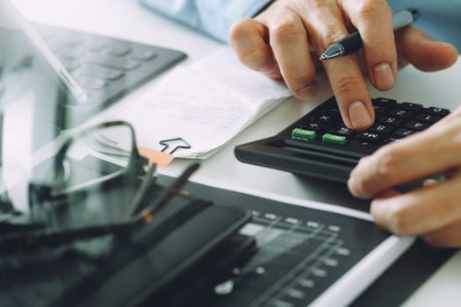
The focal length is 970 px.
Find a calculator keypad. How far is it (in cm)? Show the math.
Location: (371, 138)
Edge pixels: (292, 132), (449, 111)
Size in the image = √((449 - 292)² + (132 - 111)²) = 158 px
True size ≈ 11.0 cm
Distance from the camera = focal length · true size / size in the image = 970 · 11.0 / 158 = 67.5 cm
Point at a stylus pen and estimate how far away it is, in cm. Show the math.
Location: (356, 39)
Edge pixels: (320, 58), (418, 11)
Size in the image = √((418 - 320)² + (58 - 11)²) = 109 px
True size ≈ 8.2 cm
Distance from the camera = focal length · true size / size in the image = 970 · 8.2 / 109 = 73.0 cm
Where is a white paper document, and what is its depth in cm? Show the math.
Location: (204, 104)
Edge pixels: (135, 129), (283, 83)
Size in the image = √((283 - 135)² + (129 - 83)²) = 155 px
True size ≈ 12.6 cm
Distance from the camera = focal length · true size / size in the image = 970 · 12.6 / 155 = 78.9 cm
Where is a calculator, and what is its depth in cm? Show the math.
Location: (336, 139)
Edge pixels: (238, 159), (449, 111)
Size in the image = √((449 - 238)² + (159 - 111)²) = 216 px
True size ≈ 14.7 cm
Distance from the camera = focal length · true size / size in the image = 970 · 14.7 / 216 = 66.0 cm
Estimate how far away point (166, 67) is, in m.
0.874
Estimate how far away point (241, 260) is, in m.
0.566
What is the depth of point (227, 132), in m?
0.744
